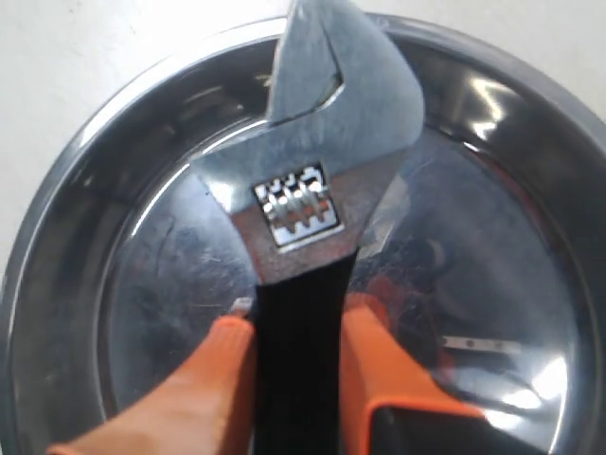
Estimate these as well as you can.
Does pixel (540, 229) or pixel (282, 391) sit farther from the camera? Pixel (540, 229)
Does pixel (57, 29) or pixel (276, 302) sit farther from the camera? Pixel (57, 29)
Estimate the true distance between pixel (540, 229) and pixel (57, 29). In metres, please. Roughly 0.240 m
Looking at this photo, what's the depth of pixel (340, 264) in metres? Roughly 0.102 m
